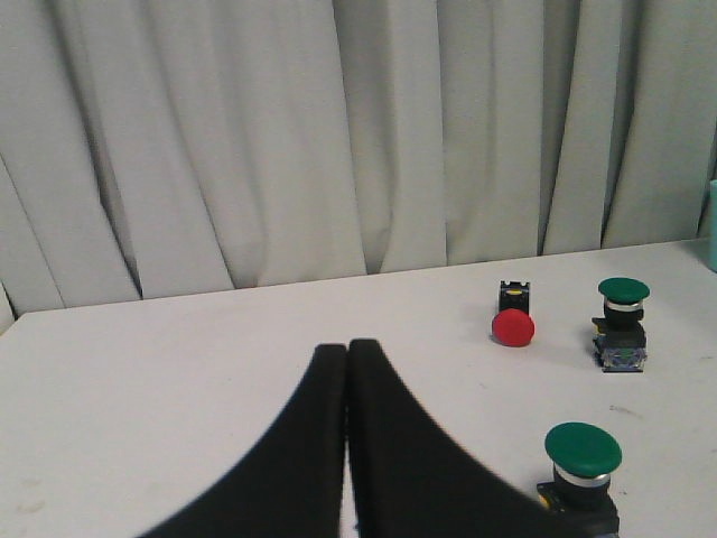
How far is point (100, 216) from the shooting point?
61.5 cm

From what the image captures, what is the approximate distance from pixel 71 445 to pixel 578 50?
24.08 inches

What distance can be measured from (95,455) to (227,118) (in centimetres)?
34.7

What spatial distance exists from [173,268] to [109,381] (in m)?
0.17

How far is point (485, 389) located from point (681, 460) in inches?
5.71

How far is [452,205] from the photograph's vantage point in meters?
0.67

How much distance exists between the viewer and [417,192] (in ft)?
2.10

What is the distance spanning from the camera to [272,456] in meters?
0.07

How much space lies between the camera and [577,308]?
58.1cm

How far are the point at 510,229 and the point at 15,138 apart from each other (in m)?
0.56

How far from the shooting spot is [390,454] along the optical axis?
0.07m

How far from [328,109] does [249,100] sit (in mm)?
84

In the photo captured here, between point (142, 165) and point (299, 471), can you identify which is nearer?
point (299, 471)

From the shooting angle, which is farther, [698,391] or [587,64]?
[587,64]

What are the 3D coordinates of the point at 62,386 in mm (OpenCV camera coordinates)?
(-277, 132, 516)

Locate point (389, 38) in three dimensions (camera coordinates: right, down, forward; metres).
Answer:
(0.031, -0.209, 0.561)

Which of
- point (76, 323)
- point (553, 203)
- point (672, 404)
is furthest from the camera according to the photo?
point (553, 203)

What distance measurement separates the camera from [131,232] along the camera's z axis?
2.054ft

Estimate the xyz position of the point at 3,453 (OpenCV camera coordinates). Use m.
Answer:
(-0.279, 0.164, 0.433)

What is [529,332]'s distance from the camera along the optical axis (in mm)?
509

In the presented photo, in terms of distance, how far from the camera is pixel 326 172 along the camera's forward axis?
2.035ft

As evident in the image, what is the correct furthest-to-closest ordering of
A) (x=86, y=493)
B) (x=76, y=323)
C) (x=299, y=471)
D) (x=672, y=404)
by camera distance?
(x=76, y=323), (x=672, y=404), (x=86, y=493), (x=299, y=471)
